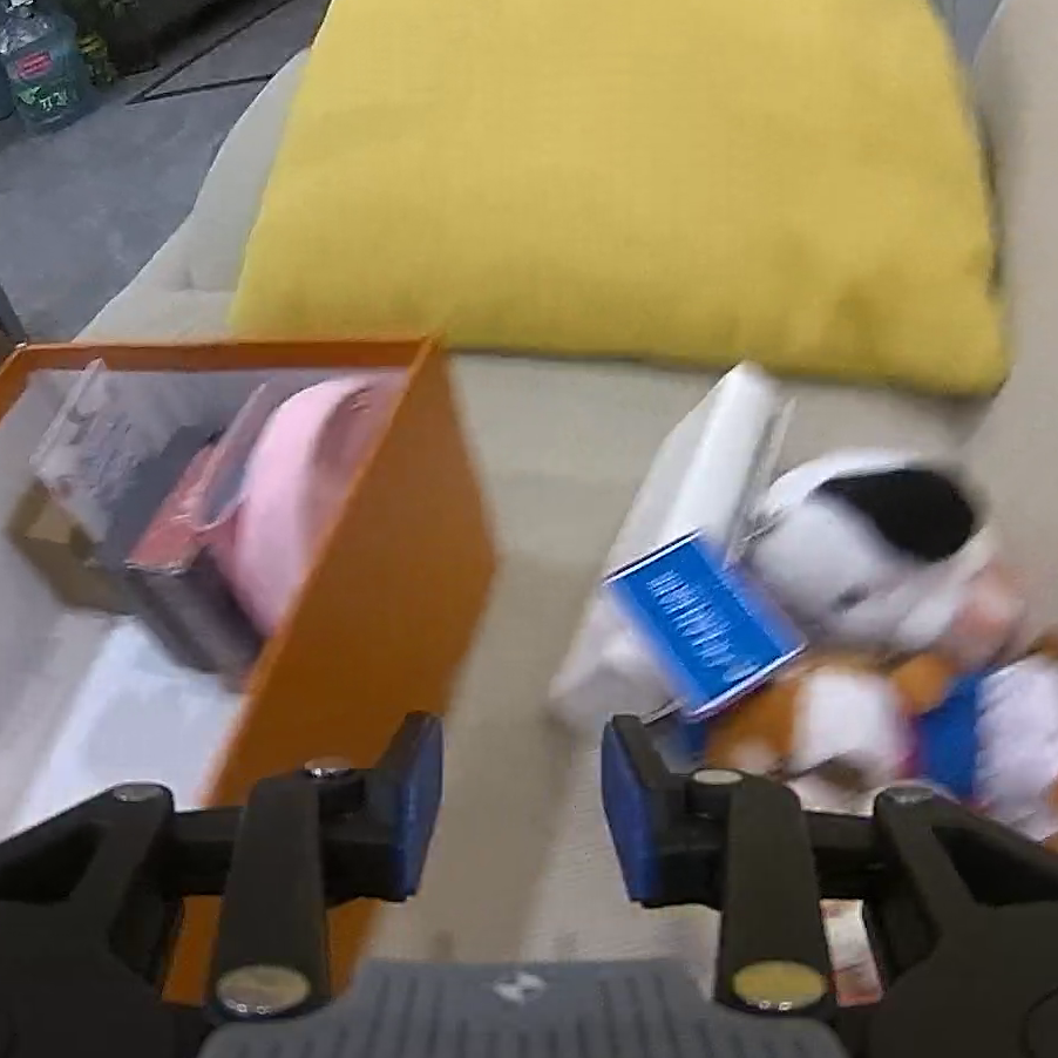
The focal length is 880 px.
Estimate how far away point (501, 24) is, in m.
0.472
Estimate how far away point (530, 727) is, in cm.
34.3
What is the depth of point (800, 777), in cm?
25.6
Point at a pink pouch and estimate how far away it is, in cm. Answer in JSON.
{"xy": [306, 459], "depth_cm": 26.0}
